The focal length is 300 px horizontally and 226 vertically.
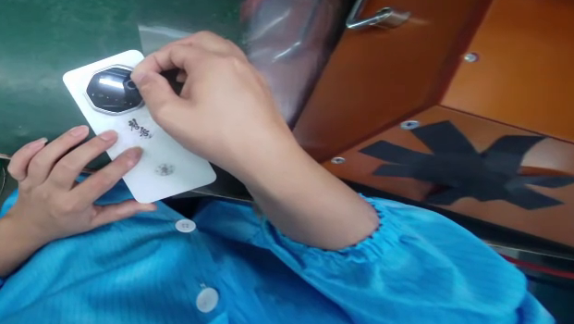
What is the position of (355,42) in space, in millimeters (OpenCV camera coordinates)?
(51, -123, 300)

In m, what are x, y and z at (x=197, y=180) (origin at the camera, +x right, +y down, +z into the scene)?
(-0.062, 0.025, 0.279)

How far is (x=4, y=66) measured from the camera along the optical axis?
167mm

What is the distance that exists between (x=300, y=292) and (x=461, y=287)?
4.16 inches

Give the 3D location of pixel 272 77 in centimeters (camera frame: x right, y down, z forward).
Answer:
(-0.4, -10.8, 34.0)

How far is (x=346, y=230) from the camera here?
0.775ft

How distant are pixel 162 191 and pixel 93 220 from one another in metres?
0.07

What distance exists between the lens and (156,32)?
0.775 ft

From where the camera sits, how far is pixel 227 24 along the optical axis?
27.1cm

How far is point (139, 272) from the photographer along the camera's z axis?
23.8cm

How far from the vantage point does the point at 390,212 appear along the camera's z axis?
0.28 metres

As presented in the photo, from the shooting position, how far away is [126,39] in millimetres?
223

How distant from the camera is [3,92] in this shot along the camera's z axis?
0.558 feet

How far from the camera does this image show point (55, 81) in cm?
19.4

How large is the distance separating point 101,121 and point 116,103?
0.02 m

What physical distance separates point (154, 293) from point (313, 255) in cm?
11.4
